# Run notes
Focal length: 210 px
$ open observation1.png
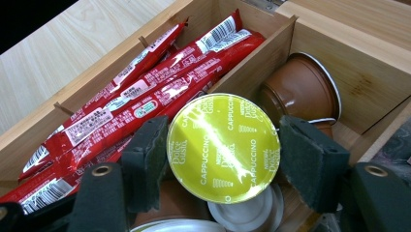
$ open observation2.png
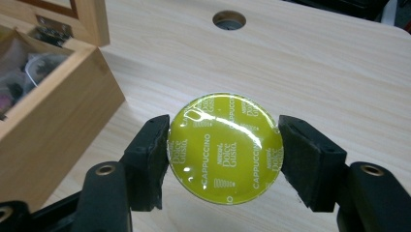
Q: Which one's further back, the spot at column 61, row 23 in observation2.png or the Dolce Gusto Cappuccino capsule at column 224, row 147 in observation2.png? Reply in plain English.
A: the spot at column 61, row 23 in observation2.png
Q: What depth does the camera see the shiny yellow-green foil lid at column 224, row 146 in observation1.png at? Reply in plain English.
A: Close to 8.5 cm.
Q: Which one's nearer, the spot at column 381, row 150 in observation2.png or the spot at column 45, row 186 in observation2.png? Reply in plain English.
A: The spot at column 45, row 186 in observation2.png is nearer the lens.
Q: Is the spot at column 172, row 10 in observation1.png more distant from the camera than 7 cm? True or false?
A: true
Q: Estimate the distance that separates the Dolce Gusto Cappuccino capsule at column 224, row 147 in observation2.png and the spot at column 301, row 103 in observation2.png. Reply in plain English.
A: Somewhere around 18.2 cm.
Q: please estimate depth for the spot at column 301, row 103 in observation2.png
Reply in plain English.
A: 23.3 cm from the camera.
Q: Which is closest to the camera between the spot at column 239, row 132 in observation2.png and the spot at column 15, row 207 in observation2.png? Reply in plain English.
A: Looks like the spot at column 15, row 207 in observation2.png.
